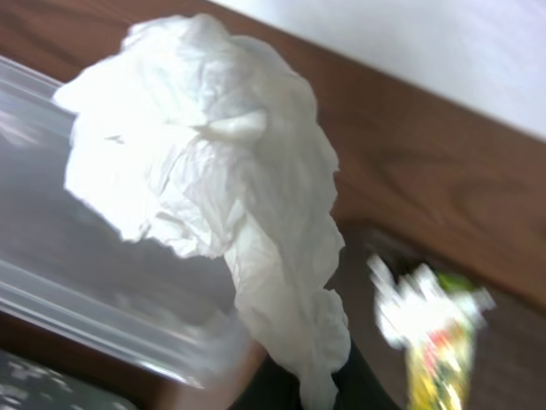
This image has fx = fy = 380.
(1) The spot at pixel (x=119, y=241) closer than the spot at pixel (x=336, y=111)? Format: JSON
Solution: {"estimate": true}
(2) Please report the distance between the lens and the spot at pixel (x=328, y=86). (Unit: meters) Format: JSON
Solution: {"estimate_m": 0.393}
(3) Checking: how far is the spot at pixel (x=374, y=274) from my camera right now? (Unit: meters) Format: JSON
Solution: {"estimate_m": 0.334}
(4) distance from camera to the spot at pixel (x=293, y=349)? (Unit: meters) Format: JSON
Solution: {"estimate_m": 0.072}
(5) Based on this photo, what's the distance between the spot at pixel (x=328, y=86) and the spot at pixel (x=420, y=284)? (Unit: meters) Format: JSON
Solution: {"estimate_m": 0.222}
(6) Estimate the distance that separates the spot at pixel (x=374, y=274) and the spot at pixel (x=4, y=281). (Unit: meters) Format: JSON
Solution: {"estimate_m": 0.305}
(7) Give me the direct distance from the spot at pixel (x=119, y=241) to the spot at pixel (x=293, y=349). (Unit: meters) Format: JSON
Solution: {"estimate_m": 0.290}
